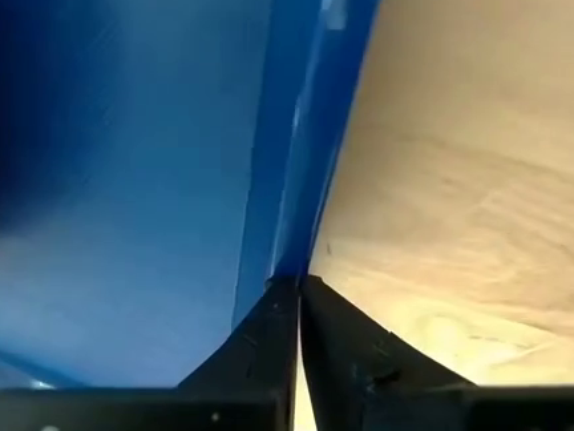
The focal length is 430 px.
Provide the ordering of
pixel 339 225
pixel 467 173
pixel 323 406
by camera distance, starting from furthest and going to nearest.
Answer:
1. pixel 339 225
2. pixel 467 173
3. pixel 323 406

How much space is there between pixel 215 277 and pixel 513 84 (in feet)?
0.343

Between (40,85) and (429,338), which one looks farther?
(429,338)

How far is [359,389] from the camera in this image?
0.213 feet

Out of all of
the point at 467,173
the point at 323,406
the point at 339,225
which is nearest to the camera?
the point at 323,406

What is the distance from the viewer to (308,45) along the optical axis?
0.101m

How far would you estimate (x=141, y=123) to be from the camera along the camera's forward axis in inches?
4.83

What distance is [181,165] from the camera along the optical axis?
5.02 inches

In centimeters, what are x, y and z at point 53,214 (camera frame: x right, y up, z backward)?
(-8.6, 0.0, -15.3)

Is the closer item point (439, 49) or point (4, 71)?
point (439, 49)

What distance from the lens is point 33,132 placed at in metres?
0.134

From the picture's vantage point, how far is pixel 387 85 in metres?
0.105

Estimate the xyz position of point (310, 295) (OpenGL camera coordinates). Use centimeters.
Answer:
(0.5, -1.7, -9.2)

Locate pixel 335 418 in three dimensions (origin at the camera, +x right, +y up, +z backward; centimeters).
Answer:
(0.9, -3.9, -8.3)

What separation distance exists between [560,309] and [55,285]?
18.6cm

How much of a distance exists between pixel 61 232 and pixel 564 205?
0.532ft

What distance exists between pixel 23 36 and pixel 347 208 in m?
0.105

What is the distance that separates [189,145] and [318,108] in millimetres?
40

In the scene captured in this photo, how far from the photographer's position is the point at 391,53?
101 mm

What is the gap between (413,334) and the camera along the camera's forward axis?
14.8cm

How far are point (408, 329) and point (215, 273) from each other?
0.225 ft

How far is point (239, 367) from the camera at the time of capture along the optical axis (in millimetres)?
60

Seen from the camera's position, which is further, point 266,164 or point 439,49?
point 266,164
